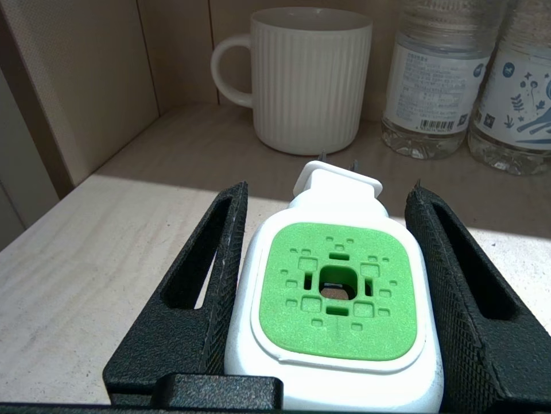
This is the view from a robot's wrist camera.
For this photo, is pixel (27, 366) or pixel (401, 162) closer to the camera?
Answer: pixel (27, 366)
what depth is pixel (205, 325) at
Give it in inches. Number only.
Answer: 3.0
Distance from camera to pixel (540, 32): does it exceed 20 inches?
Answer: No.
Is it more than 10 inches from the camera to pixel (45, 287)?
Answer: No.
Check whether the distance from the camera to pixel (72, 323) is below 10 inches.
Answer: Yes.
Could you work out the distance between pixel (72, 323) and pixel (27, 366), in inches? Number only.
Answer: 0.9
